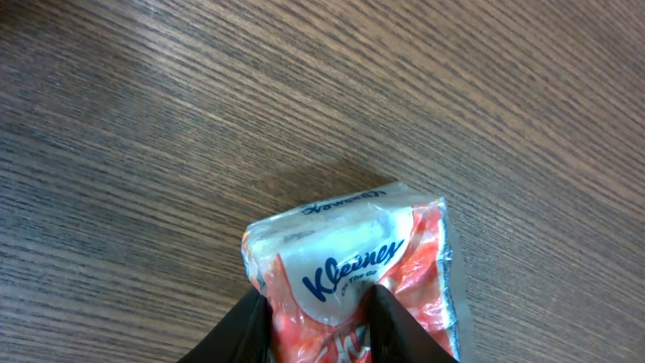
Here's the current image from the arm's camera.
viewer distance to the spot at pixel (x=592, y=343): 146 mm
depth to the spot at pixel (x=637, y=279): 148 mm
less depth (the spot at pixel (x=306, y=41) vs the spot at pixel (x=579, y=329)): The spot at pixel (x=306, y=41)
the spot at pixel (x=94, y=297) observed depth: 88 mm
